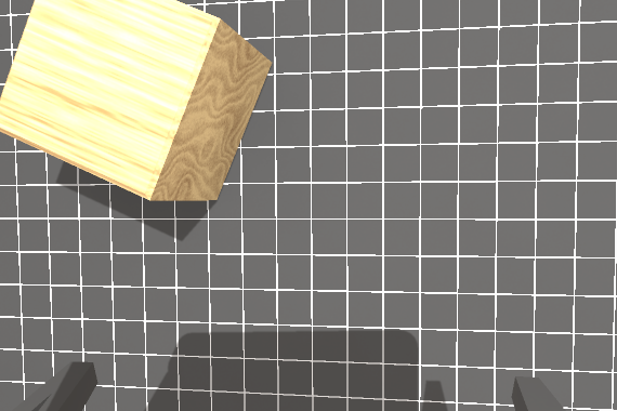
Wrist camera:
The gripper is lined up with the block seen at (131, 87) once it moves 2 inches to the left and 2 inches up.
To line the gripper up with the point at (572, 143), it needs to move 3 inches to the right.
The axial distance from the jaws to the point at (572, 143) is 4 inches.
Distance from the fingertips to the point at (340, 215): 4 inches.
